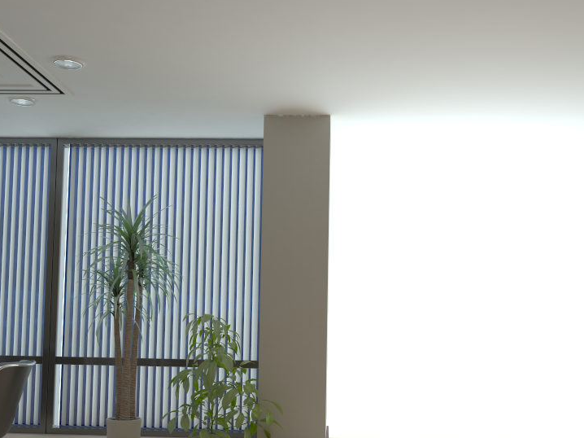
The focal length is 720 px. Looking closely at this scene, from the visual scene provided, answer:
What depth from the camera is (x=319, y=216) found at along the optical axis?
644 centimetres

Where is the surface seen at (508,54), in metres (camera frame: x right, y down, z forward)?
(1.50, -1.13, 5.05)

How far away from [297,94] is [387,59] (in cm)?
104

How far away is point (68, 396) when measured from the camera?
24.1ft

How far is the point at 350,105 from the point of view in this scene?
6276 millimetres

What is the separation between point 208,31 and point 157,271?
286cm

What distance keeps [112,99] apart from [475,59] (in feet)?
9.98

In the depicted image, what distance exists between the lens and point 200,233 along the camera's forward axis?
7.47 metres

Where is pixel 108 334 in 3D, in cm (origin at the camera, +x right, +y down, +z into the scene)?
(-191, 120, 741)

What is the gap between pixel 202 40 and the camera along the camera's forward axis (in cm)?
494

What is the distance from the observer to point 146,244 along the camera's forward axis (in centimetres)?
676

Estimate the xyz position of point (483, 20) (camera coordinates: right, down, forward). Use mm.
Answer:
(1182, -1215, 4529)

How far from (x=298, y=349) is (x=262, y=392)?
50 cm

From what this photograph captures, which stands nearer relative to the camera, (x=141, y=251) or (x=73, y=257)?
(x=141, y=251)

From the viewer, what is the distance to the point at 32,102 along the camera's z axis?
6325 mm

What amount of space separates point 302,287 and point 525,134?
2.72 m

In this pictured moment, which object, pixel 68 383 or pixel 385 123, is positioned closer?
pixel 385 123

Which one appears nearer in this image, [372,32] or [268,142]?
[372,32]

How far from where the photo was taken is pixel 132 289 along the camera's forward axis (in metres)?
6.50

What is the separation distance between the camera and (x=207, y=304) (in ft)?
24.1

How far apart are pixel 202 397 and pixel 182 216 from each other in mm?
2031

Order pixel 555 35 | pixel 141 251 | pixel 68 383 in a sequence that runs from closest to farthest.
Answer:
pixel 555 35
pixel 141 251
pixel 68 383

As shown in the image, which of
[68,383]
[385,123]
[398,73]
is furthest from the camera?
[68,383]
